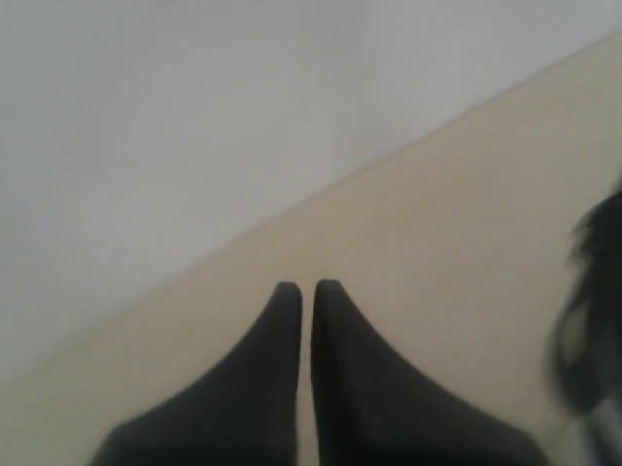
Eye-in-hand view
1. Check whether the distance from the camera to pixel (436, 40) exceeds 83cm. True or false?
False
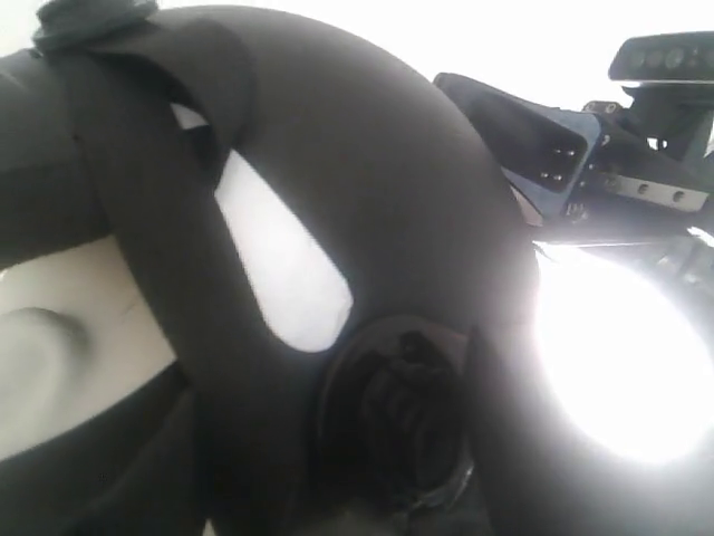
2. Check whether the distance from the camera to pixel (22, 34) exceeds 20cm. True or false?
True
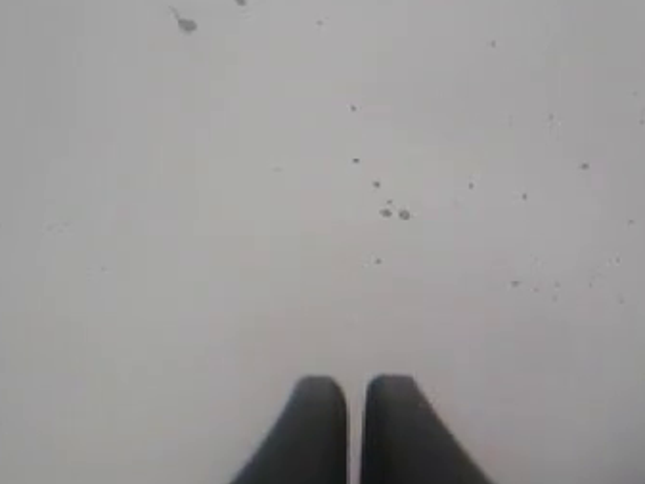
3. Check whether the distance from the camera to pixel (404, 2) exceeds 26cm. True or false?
True
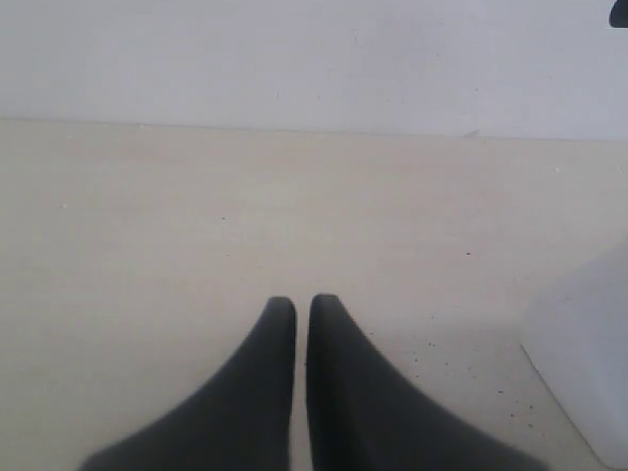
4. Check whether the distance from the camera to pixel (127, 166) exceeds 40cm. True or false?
True
